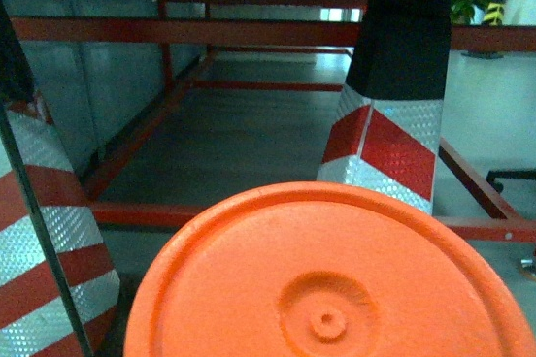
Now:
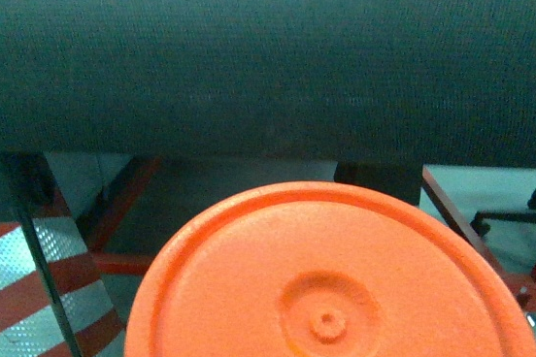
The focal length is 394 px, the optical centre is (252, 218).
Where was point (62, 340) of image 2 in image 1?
[43, 258]
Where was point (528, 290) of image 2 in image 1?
out of view
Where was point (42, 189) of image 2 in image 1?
[18, 82]
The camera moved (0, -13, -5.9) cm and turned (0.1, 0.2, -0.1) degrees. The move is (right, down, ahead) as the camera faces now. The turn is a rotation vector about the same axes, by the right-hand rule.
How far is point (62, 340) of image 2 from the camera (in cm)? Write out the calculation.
In image 1: (43, 258)
Lens distortion: small
Corrected for the turn = (43, 258) rotated by (-0.1, -0.2, 0.1) degrees = (41, 258)
Parallax in y = 258 − 340 = -82 px
Pixels from centre = 258 − 218 = 40 px
Depth = (focal length × move down − pixels from centre × move ahead) / parallax = (394 × (-13) − 40 × (-5.9)) / (-82) = (-5122 − (-236)) / (-82) = -4886 / (-82) = 59.6 cm
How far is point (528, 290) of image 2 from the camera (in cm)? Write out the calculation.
In image 1: out of view, so can't triangulate
Depth by eye ≈ 93.3 cm
